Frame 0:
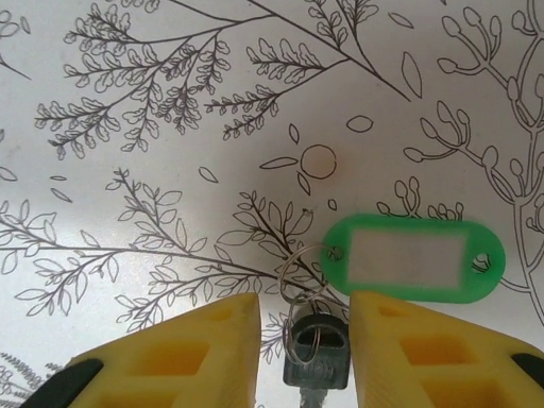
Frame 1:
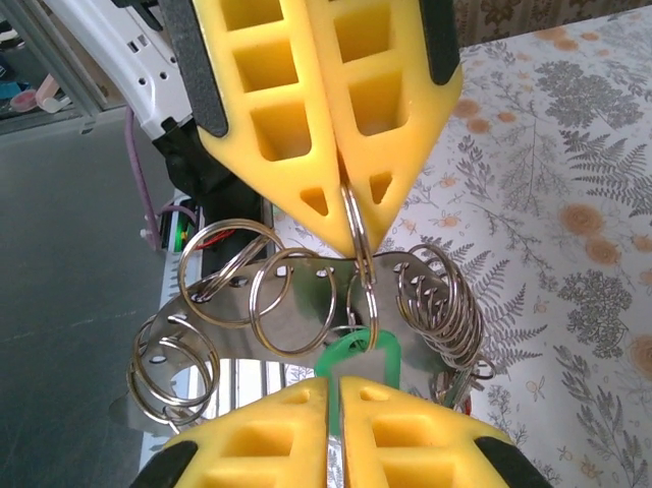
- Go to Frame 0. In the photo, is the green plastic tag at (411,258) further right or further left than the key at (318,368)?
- Right
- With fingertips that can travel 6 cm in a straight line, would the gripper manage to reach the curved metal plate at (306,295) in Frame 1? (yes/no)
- Yes
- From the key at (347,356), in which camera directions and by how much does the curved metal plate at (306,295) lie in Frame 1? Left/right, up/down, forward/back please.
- Left: 1.0 cm; up: 1.6 cm; back: 0.1 cm
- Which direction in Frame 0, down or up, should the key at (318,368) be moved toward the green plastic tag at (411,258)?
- Up
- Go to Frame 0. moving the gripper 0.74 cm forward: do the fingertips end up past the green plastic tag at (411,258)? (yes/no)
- No
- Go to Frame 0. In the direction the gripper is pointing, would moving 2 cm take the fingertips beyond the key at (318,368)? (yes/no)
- Yes
